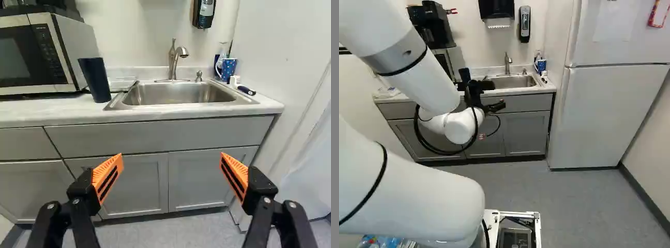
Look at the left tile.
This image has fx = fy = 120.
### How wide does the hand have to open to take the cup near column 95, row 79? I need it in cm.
8.1 centimetres.

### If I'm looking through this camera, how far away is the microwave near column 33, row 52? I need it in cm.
48.0 centimetres.

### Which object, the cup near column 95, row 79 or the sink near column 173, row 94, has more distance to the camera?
The sink.

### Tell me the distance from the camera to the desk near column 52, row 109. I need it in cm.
48.7 centimetres.

